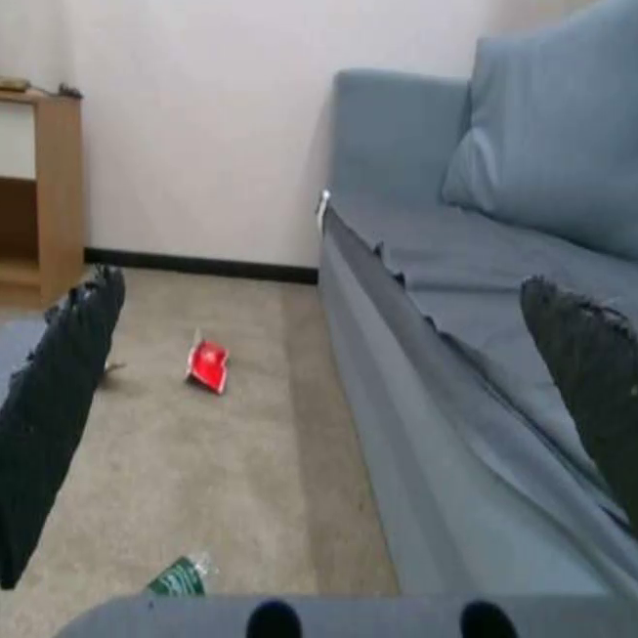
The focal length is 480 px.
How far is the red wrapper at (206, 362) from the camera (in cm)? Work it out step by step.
Physical size ~ 9.1 cm
Endpoints: (190, 354), (226, 372)
Size in the image = sqrt((226 - 190)**2 + (372 - 354)**2) = 40 px
Depth = focal length * physical size / size in the image = 480 * 9.1 / 40 = 109.2 cm
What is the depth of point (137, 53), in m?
1.59
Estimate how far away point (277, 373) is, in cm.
118.4
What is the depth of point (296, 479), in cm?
86.2
